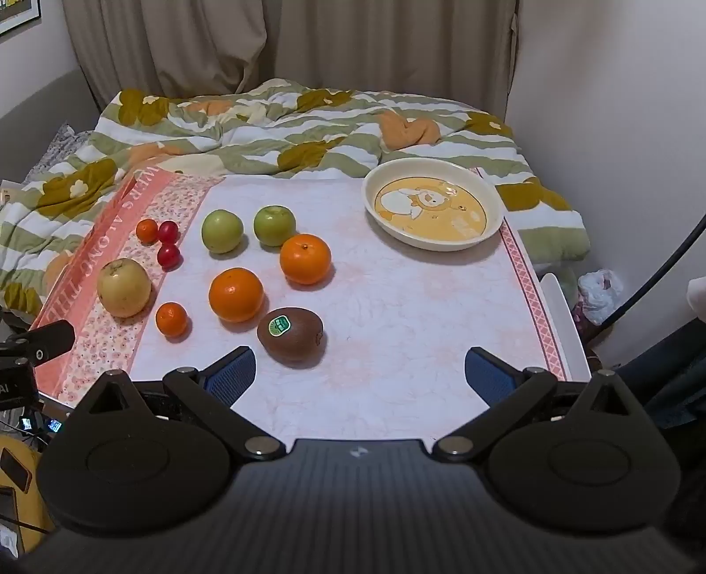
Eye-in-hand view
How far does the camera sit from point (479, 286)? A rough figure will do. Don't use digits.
thirty-seven centimetres

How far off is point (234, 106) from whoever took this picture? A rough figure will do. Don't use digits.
one hundred eight centimetres

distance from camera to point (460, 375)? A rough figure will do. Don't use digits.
thirty centimetres

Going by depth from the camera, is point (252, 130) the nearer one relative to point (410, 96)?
yes

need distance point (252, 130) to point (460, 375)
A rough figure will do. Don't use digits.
ninety-five centimetres

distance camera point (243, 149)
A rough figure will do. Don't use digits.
ninety-one centimetres

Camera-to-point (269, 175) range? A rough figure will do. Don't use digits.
eighty-six centimetres

